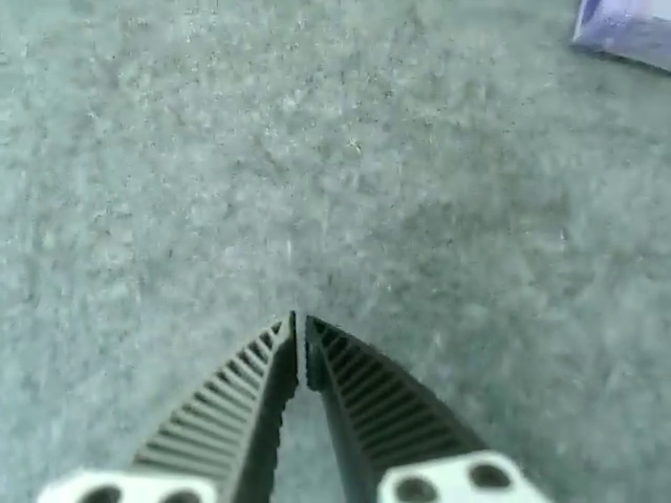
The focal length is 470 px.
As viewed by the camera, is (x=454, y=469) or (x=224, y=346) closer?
(x=454, y=469)

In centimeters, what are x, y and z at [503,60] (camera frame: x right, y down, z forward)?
(6.4, -7.2, 17.9)

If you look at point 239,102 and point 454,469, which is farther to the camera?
point 239,102

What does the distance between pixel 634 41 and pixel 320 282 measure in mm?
143

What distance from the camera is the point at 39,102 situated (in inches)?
7.06

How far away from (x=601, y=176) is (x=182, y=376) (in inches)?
6.10

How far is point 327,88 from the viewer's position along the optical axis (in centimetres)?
17.8

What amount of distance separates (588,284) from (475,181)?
0.050 m

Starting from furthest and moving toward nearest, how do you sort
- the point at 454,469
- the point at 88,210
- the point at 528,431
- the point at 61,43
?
1. the point at 61,43
2. the point at 88,210
3. the point at 528,431
4. the point at 454,469

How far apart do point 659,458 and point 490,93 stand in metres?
0.131

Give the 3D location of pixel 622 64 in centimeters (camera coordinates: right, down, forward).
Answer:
(10.8, -7.0, 17.7)

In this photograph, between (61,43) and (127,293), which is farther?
(61,43)

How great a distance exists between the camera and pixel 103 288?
0.516ft

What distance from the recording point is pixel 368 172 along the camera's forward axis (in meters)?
0.168

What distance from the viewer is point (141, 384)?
0.148 metres

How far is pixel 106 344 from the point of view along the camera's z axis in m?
0.152

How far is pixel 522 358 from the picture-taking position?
0.489 feet

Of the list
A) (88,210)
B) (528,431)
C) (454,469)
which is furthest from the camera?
(88,210)

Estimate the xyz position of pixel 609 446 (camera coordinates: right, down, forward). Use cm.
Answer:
(8.2, 5.8, 14.1)

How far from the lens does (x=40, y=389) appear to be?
0.149 metres

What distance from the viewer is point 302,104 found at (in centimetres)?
17.6

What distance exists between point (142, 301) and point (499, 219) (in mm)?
122

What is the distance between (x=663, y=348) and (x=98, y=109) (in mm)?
210
